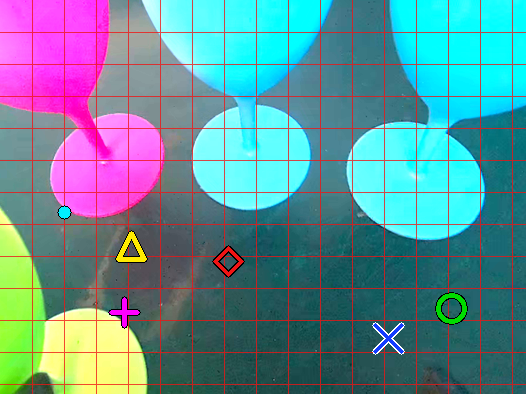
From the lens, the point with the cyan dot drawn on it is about 9.3 inches away.
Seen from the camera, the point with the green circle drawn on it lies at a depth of 8.2 inches.
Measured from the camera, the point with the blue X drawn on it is 8.0 inches away.
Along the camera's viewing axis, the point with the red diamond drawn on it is 8.7 inches out.
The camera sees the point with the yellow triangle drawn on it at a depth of 8.9 inches.
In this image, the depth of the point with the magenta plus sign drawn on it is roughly 8.2 inches.
